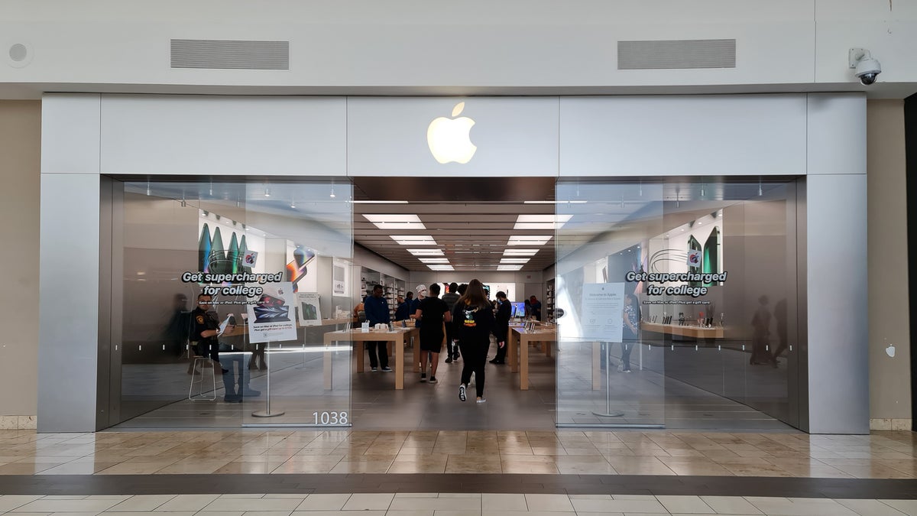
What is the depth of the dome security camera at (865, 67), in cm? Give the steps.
Endpoints: (865, 49), (865, 85)
Physical span ≈ 32.7 cm
Span in the image = 85 - 49 = 36 px
Focal length ≈ 650 px
Distance = focal length × physical span / span in the image = 650 × 32.7 / 36 = 590.4 cm
